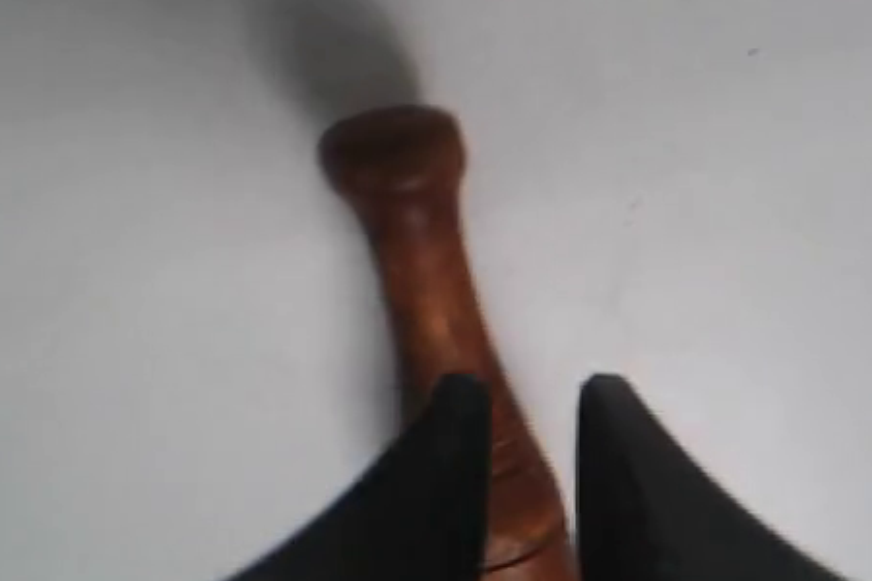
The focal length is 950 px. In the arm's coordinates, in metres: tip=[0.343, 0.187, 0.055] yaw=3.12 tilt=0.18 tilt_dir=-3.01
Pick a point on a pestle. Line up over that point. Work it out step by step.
Pestle: pixel (411, 237)
Going straight down, the gripper lands at: (478, 334)
Error right in the picture ~ -0.011 m
Error up in the picture ~ 0.018 m
Picture right, in the arm's axes = (cos(yaw), sin(yaw)) = (cos(3.12), sin(3.12)) = (-1.000, 0.022)
Picture up, in the arm's axes = (-sin(yaw), cos(yaw)) = (-0.022, -1.000)
Move = error right * picture right + error up * picture up = -0.011 * (-1.000, 0.022) + 0.018 * (-0.022, -1.000) = (0.011, -0.018) m
Goal = tip + move = (0.343, 0.187) + (0.011, -0.018) = (0.354, 0.169) m
Length of the move = sqrt(0.011**2 + (-0.018)**2) = 0.021 m
Lined up before moving (within 0.02 m)? 0.021 >= 0.02, so no
